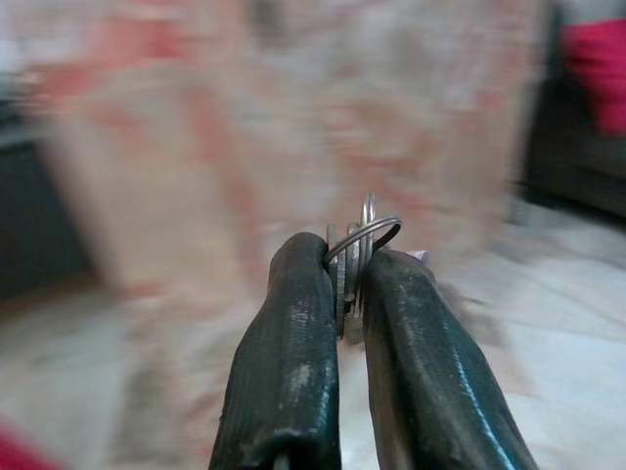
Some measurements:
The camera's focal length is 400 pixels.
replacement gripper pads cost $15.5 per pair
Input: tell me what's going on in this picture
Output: two dark gripper fingers are holding a small bunch of metal pieces with a ring, with a blurred red and cream patterned fabric and a pale floor behind them.
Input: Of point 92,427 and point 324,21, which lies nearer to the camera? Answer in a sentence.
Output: Of the two, point 92,427 and point 324,21, the one nearest the camera is point 324,21.
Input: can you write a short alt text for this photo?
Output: a gripper pinches a metal ring and some flat metal pieces in front of a blurry patterned cloth.
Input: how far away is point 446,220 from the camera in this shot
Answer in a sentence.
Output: Point 446,220 lies at roughly 805 mm from the camera.
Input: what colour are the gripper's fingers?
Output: black
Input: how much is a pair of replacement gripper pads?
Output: a pair costs $15.5.
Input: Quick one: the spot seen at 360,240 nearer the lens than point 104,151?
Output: Yes.
